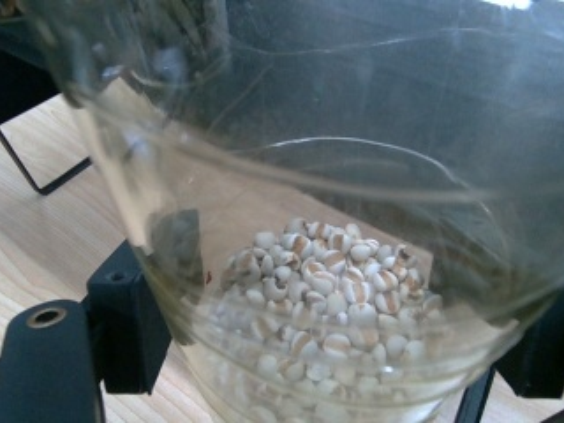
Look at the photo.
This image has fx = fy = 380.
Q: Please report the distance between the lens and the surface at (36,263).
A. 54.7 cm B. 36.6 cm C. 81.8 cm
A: B
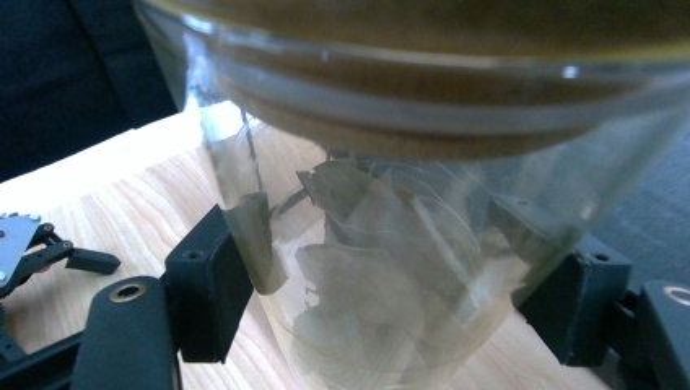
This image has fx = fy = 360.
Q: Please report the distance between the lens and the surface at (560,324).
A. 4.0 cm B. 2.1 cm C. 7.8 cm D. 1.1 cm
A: C
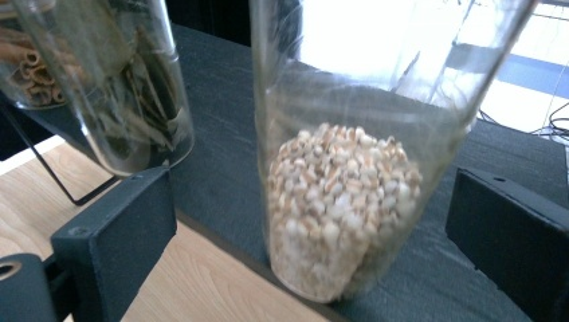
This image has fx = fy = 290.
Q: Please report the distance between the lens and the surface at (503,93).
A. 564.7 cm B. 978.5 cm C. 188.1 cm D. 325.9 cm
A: C
